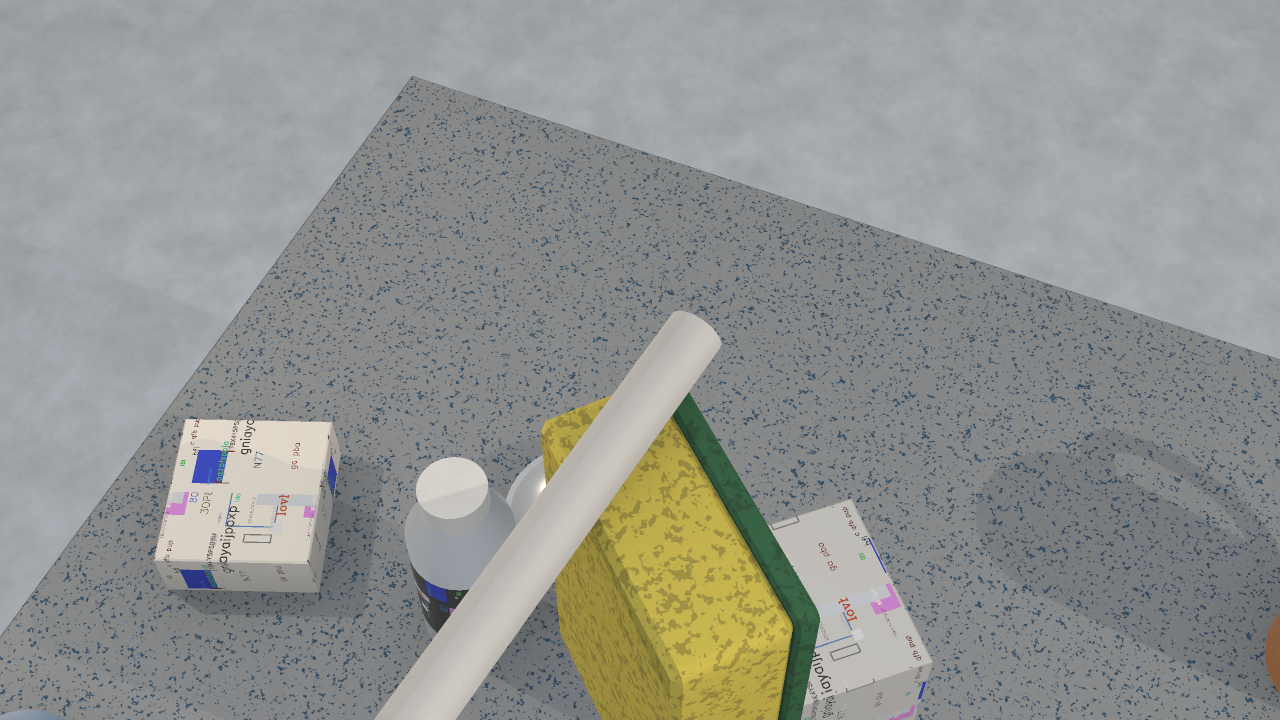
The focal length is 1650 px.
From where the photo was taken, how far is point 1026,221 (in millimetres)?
2133

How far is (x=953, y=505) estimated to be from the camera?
808mm

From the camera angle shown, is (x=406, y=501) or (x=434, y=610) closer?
(x=434, y=610)

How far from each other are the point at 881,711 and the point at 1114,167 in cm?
174.4

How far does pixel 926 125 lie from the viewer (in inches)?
87.87

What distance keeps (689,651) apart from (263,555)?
458 mm

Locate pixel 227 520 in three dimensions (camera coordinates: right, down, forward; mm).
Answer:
(-193, 75, 771)

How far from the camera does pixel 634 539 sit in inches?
14.04

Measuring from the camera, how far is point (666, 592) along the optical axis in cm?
34.9

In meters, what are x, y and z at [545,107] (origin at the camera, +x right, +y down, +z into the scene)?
(-0.129, -0.346, 2.256)

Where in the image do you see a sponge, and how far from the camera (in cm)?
(682, 587), 35.0 cm

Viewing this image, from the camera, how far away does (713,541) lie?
1.169 feet

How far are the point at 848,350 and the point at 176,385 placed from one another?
4.307 feet

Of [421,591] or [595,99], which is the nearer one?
[421,591]

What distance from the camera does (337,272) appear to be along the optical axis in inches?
35.24

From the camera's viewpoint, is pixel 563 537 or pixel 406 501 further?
pixel 406 501

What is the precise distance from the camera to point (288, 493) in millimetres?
779

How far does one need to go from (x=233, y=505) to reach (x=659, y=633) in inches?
18.67
